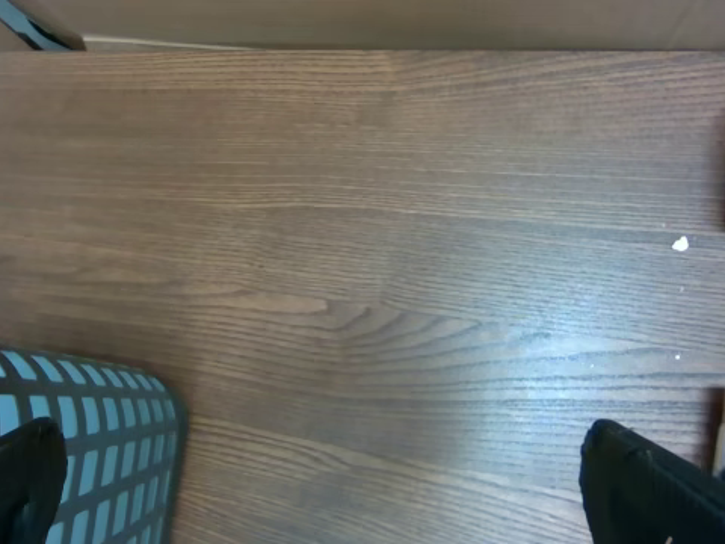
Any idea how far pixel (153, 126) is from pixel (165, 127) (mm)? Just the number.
15
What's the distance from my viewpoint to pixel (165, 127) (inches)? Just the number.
20.0
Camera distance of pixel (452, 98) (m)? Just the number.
0.469
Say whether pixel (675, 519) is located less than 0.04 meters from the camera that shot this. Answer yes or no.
No
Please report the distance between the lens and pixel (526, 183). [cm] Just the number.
44.3
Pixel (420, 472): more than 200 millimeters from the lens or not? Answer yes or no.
Yes
